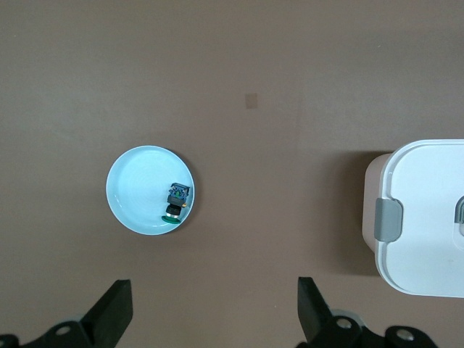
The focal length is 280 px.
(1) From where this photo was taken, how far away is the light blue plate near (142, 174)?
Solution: 58.6cm
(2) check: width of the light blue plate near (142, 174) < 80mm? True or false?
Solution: false
